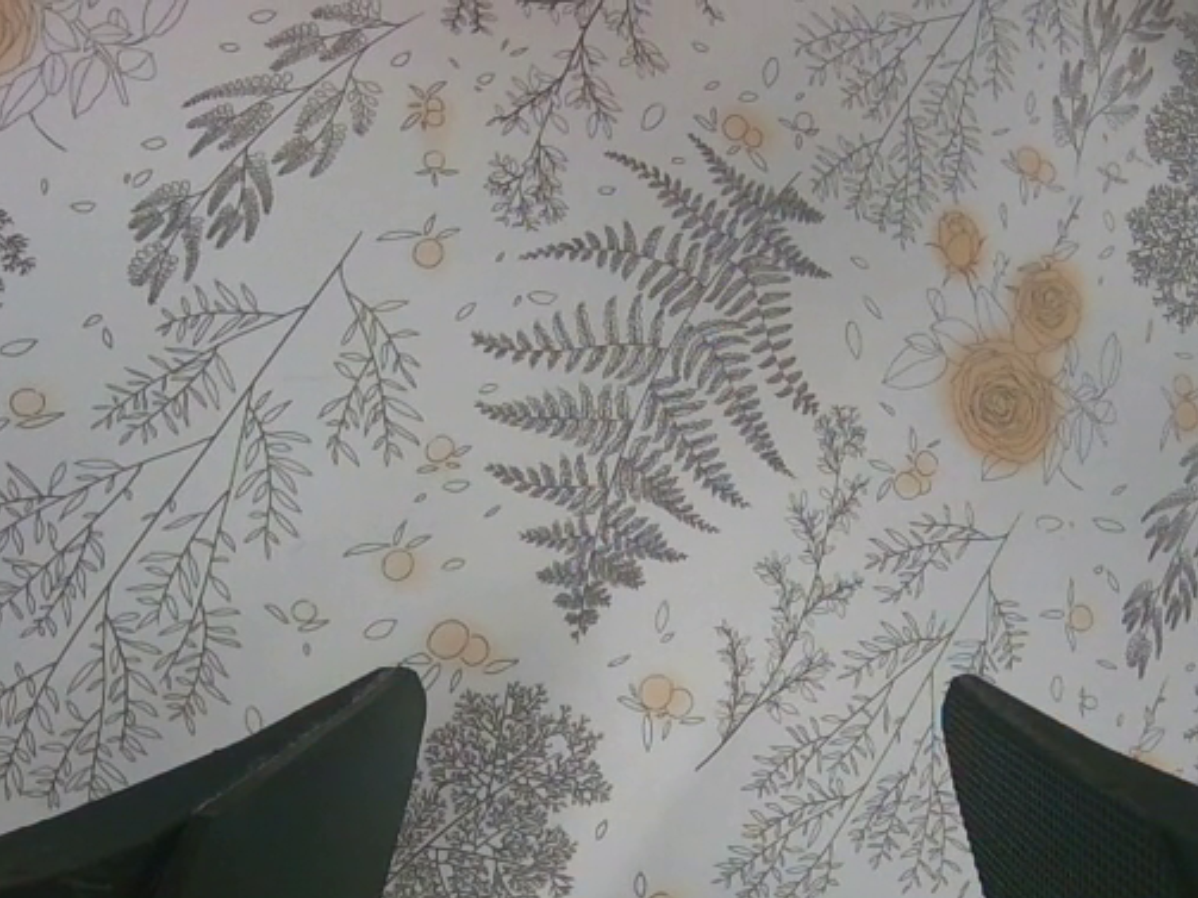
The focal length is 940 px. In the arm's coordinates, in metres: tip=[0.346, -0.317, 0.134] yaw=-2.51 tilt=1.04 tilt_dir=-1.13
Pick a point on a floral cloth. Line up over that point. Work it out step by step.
Floral cloth: at (694, 379)
Spot straight below the gripper: (550, 699)
Gap right in the picture ≈ 0.040 m
Gap up in the picture ≈ 0.095 m
Picture right, in the arm's axes = (cos(yaw), sin(yaw)) = (cos(-2.51), sin(-2.51)) = (-0.807, -0.590)
Picture up, in the arm's axes = (-sin(yaw), cos(yaw)) = (0.590, -0.807)
Move = gap right × picture right + gap up × picture up = 0.040 × (-0.807, -0.590) + 0.095 × (0.590, -0.807) = (0.024, -0.100) m
Goal = tip + move = (0.346, -0.317) + (0.024, -0.100) = (0.370, -0.417) m
Distance to move = √(0.024² + (-0.100)²) = 0.103 m
Already lined up (within 0.02 m)? 0.103 ≥ 0.02, so no
